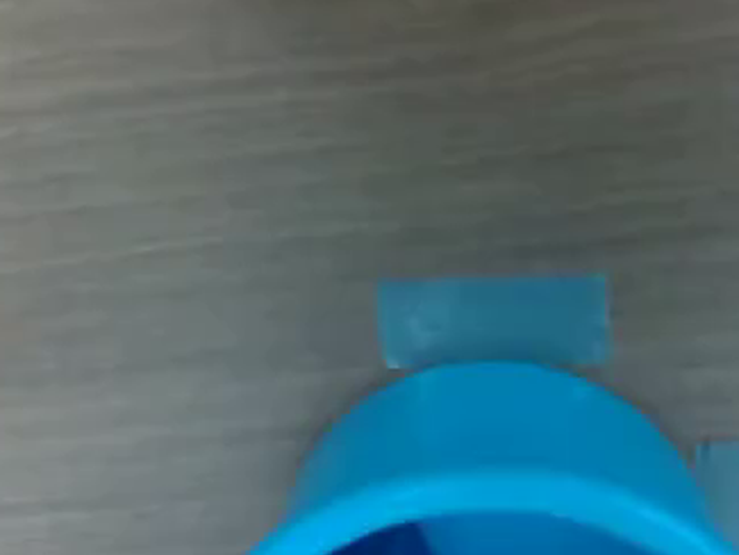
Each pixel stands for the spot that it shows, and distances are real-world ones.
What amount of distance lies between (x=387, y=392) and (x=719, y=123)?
0.08 meters

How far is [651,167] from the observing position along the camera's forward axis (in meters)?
0.26

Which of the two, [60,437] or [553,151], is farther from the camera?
[60,437]

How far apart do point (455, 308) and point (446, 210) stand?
0.02m

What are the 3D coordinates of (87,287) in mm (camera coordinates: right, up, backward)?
(-55, -2, -271)

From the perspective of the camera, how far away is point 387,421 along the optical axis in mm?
244

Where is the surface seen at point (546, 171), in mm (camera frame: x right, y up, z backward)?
(33, 20, -257)

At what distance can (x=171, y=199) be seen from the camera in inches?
10.42

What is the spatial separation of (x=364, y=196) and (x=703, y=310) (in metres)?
0.07

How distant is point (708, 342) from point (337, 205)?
0.07m

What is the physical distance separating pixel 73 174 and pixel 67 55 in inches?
0.89

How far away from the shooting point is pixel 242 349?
0.27 m

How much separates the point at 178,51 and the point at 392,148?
0.04m

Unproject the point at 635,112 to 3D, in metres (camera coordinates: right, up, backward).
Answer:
(0.049, 0.030, -0.253)

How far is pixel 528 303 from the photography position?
26.4cm

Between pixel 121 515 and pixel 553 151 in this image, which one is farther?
pixel 121 515

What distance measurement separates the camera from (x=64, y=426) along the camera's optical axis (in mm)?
279

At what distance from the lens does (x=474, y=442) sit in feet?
0.71

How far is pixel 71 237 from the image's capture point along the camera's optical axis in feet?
0.88

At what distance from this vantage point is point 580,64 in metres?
0.25

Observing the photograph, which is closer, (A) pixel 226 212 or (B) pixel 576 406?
(B) pixel 576 406
